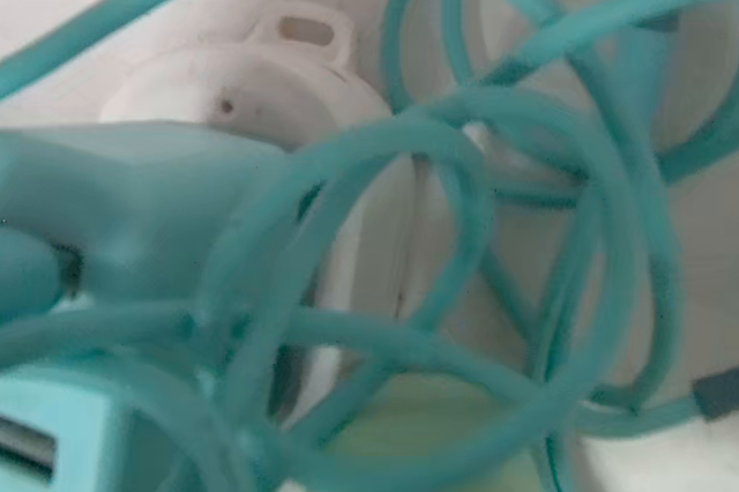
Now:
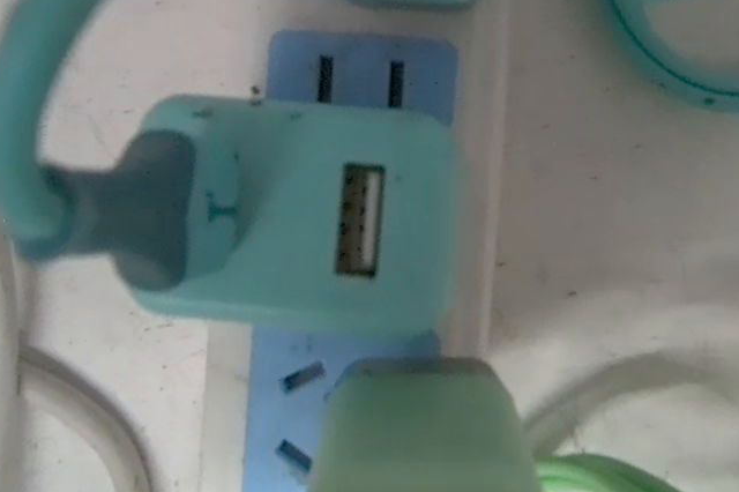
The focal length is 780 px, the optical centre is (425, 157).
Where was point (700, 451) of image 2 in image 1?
out of view
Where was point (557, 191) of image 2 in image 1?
out of view
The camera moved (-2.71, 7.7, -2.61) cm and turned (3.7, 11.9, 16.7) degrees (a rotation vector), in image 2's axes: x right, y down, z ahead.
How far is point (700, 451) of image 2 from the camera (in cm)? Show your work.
Match in image 1: out of view, so can't triangulate
Depth by eye ≈ 16.4 cm
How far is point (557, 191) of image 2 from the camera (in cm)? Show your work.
Match in image 1: out of view, so can't triangulate
Depth by eye ≈ 16.6 cm
